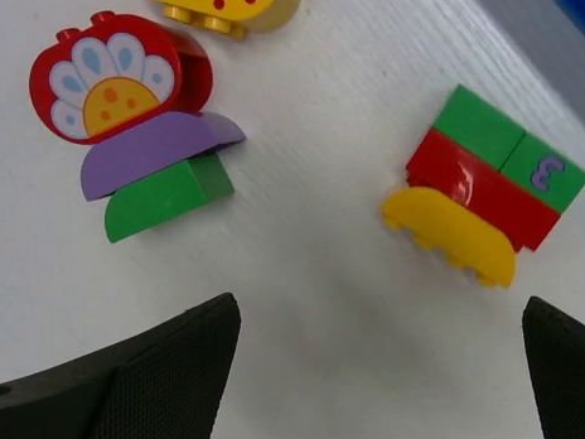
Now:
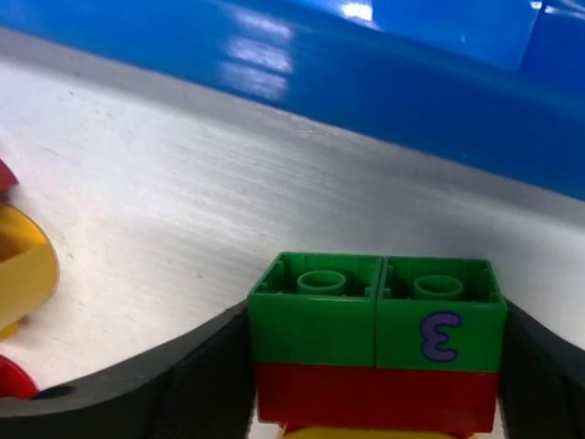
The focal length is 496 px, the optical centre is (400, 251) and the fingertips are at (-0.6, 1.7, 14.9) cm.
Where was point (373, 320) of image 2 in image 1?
[517, 141]
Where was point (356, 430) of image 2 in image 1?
[456, 203]
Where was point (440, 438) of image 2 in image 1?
[503, 239]
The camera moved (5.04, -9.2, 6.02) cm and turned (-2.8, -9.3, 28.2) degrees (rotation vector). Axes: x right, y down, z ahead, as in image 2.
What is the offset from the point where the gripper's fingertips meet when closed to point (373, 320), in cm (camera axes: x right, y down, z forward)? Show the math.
Same point in image 1: (517, 141)
Lens distortion: small
Without the rotation = (517, 141) rotated by (2.8, 9.3, -28.2) degrees = (528, 46)
Disparity in y = 46 − 320 = -274 px
Pixels from centre = 46 − 251 = -205 px
Depth = (focal length × move down − pixels from centre × move ahead) / disparity = (496 × (-9.2) − (-205) × 6.02) / (-274) = (-4563.2 − (-1234.1)) / (-274) = -3329.1 / (-274) = 12.2 cm
Right of the camera = (x − centre x) × depth / focal length = (373 − 400) × 12.2 / 496 = -0.7 cm
Down from the camera = (y − centre y) × depth / focal length = (320 − 251) × 12.2 / 496 = 1.7 cm
From the fingertips = (right, down, depth) − fingertips = (-0.7, 1.7, 12.2) − (-0.6, 1.7, 14.9) = (-0.1, 0.0, -2.7) cm
Between the fingers? no
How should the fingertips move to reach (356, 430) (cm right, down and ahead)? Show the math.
Same point in image 1: (456, 203)
Lens distortion: small
Without the rotation = (456, 203) rotated by (2.8, 9.3, -28.2) degrees = (500, 136)
Disparity in y = 136 − 430 = -294 px
Pixels from centre = 136 − 251 = -115 px
Depth = (focal length × move down − pixels from centre × move ahead) / disparity = (496 × (-9.2) − (-115) × 6.02) / (-294) = (-4563.2 − (-692.3)) / (-294) = -3870.9 / (-294) = 13.2 cm
Right of the camera = (x − centre x) × depth / focal length = (356 − 400) × 13.2 / 496 = -1.2 cm
Down from the camera = (y − centre y) × depth / focal length = (430 − 251) × 13.2 / 496 = 4.8 cm
From the fingertips = (right, down, depth) − fingertips = (-1.2, 4.8, 13.2) − (-0.6, 1.7, 14.9) = (-0.6, 3.1, -1.7) cm
Between the fingers? maybe
